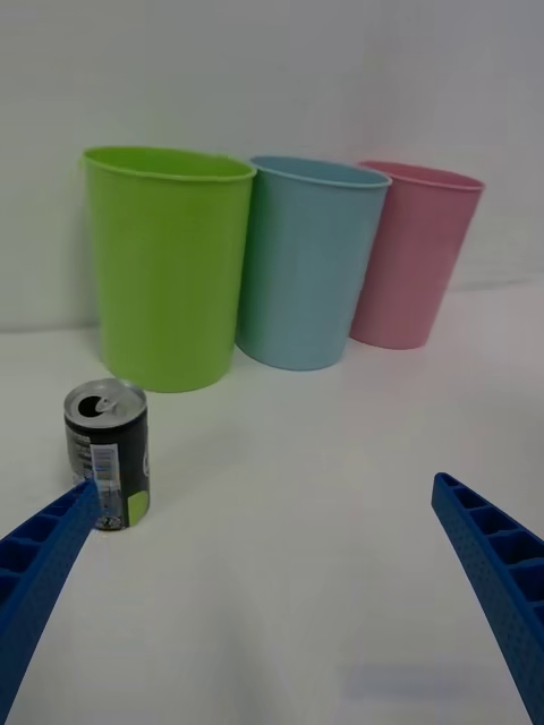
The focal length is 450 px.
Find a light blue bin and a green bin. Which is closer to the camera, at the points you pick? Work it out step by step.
Light blue bin: at (308, 245), depth ≈ 46.8 cm
Green bin: at (169, 247), depth ≈ 39.8 cm
Comparison: 39.8 < 46.8
Closer: green bin
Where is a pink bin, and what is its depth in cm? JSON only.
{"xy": [422, 230], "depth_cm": 54.6}
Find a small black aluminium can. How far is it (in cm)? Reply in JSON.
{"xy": [107, 432], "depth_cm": 27.8}
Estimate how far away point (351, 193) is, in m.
0.444
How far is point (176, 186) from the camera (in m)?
0.369
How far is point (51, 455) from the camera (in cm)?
38.9
